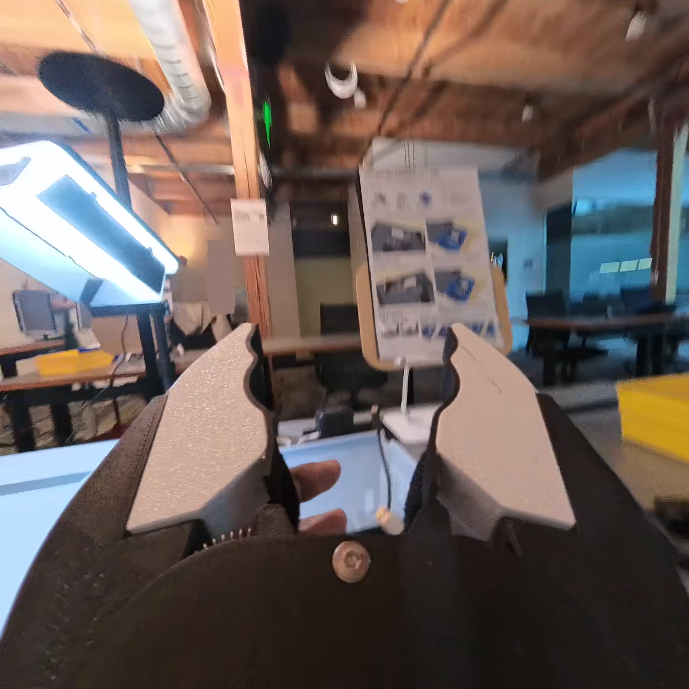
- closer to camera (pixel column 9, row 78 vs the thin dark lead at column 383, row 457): thin dark lead at column 383, row 457
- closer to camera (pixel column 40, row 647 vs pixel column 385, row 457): pixel column 40, row 647
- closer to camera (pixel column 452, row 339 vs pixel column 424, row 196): pixel column 452, row 339
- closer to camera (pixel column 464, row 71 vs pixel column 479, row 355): pixel column 479, row 355
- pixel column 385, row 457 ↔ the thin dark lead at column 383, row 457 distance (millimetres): 11
